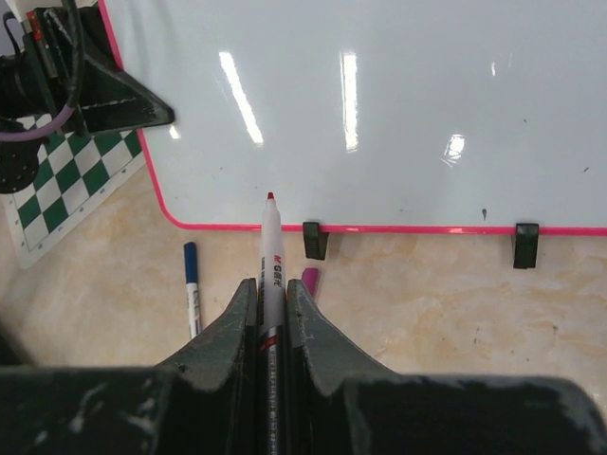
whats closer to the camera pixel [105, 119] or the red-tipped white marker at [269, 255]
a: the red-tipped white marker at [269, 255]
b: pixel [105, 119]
a
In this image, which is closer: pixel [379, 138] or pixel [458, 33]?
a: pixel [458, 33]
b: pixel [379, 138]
a
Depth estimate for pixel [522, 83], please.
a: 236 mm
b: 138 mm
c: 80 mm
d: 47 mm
a
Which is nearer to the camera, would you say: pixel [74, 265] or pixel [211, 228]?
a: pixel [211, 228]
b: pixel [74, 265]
a
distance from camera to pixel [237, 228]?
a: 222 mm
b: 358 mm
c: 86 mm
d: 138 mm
b
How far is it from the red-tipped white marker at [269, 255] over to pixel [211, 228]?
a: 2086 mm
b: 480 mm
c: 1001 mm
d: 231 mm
d
